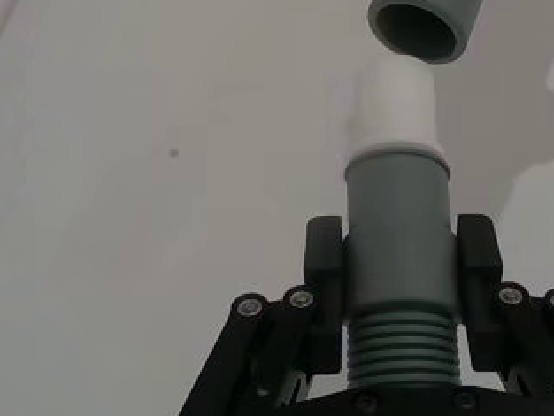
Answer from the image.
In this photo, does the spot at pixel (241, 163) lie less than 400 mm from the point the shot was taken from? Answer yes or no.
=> yes
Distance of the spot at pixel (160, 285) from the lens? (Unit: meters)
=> 0.310 m
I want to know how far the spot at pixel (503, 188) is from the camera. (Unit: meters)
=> 0.289 m
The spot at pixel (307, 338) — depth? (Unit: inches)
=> 5.7 in
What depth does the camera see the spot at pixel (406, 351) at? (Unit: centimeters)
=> 14.4 cm
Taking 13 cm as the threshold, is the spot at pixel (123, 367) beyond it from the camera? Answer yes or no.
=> yes
